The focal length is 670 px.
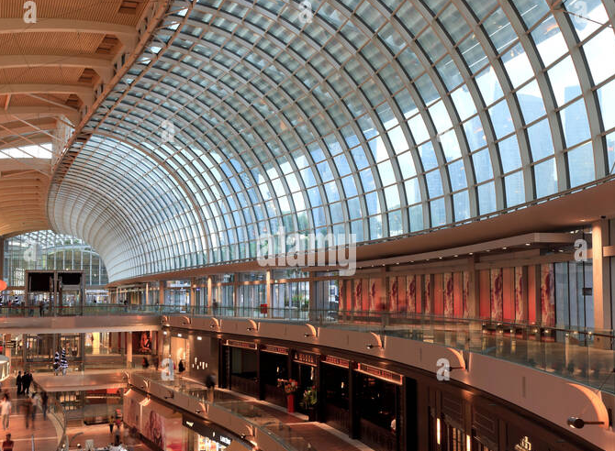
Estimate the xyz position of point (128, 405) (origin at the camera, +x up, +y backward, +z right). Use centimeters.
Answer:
(-1161, -4210, -1148)

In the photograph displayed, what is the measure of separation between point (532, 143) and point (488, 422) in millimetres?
10450

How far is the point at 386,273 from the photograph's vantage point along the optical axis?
36.2 m

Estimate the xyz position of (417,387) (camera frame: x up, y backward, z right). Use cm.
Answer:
(-514, -2082, 348)

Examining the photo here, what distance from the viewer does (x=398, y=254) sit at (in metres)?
33.2

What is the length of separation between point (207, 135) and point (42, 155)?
48.3 ft

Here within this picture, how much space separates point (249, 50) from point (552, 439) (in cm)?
2580

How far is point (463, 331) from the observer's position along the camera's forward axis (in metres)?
16.4

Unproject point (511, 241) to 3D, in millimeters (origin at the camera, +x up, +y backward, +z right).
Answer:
(-596, -23355, 7096)

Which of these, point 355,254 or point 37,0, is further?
point 355,254

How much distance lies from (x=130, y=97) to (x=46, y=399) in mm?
18340

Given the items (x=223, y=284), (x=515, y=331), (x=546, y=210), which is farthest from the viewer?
(x=223, y=284)

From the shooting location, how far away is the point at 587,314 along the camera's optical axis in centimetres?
2089

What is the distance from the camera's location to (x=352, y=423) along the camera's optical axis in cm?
2551

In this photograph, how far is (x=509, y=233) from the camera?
24.2 m

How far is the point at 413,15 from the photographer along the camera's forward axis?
24.0 metres

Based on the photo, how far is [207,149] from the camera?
4754cm

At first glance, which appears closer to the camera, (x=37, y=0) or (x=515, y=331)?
(x=515, y=331)

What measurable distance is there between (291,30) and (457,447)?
19335 mm

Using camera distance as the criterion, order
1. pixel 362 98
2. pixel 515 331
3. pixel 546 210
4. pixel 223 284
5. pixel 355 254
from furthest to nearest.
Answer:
pixel 223 284 → pixel 355 254 → pixel 362 98 → pixel 546 210 → pixel 515 331

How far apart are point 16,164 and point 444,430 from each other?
123 ft

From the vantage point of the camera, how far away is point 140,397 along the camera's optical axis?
130 feet

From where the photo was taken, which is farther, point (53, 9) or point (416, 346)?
point (53, 9)
